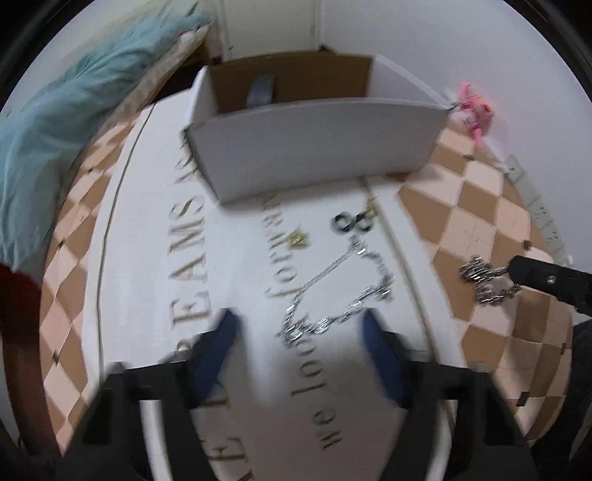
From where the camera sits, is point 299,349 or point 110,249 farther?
point 110,249

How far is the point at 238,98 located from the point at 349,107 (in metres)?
0.137

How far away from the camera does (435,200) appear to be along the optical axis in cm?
16.2

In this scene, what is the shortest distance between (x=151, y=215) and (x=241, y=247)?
89 millimetres

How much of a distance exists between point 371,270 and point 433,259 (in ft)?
0.164

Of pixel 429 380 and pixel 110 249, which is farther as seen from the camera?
pixel 110 249

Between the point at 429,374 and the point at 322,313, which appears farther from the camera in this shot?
the point at 322,313

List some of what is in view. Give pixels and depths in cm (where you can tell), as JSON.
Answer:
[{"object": "white box", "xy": [314, 147], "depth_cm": 13.3}, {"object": "silver necklace", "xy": [340, 292]}]

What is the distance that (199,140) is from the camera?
104mm

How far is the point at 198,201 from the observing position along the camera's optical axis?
0.162 m

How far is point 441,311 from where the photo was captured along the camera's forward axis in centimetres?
12.3

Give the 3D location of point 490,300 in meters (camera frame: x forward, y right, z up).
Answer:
(0.121, 0.144, -0.036)

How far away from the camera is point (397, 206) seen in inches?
6.23

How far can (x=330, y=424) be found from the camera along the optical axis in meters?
0.097

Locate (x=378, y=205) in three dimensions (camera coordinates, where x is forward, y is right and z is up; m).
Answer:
(0.158, 0.060, 0.034)

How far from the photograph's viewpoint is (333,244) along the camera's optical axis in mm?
145

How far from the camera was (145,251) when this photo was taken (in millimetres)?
143

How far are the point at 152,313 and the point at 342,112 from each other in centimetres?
17.1
